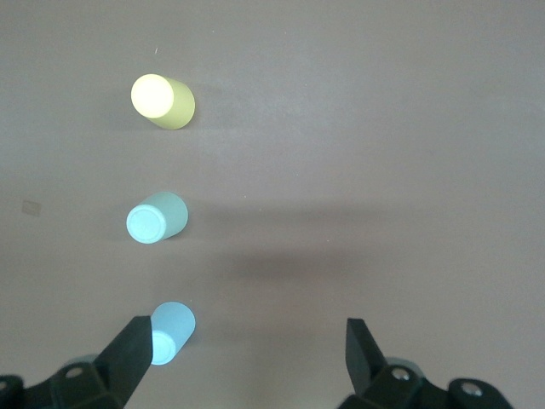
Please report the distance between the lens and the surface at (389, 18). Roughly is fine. approx. 0.49 m
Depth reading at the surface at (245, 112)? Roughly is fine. approx. 0.52 m
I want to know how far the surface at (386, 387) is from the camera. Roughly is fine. approx. 0.10 m
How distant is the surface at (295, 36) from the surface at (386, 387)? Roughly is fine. approx. 0.51 m
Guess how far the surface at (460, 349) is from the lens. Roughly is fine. approx. 0.58 m
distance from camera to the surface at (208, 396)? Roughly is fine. approx. 0.59 m
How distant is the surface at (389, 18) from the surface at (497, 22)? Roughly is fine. approx. 0.16 m
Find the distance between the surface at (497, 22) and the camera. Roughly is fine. approx. 0.49 m
